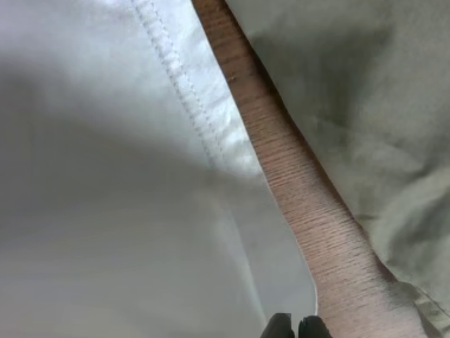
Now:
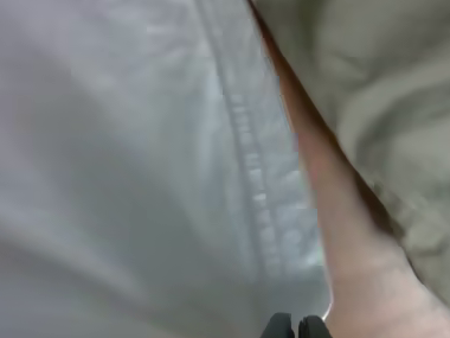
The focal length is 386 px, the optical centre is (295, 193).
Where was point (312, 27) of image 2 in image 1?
[347, 95]
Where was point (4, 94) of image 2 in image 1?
out of view
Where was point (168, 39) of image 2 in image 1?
[114, 96]
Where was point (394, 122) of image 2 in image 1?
[447, 217]
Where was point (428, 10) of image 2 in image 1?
out of view
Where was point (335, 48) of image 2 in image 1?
[381, 127]
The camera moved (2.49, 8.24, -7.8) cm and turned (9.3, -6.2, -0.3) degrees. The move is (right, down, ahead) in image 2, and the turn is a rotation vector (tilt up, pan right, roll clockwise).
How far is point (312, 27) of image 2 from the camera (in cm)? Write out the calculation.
Same point in image 1: (347, 95)
Lens distortion: small
Corrected for the turn = (347, 95) rotated by (-9.3, 6.2, 0.3) degrees = (389, 159)
Disparity in y = 159 - 27 = 132 px
Pixels from centre = 159 - 193 = -34 px
Depth = (focal length * move down - pixels from centre * move ahead) / disparity = (386 * 8.24 - (-34) * (-7.8)) / 132 = (3180.64 - 265.2) / 132 = 2915.44 / 132 = 22.1 cm
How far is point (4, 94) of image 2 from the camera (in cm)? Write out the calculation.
Same point in image 1: out of view, so can't triangulate
Depth by eye: about 23.5 cm
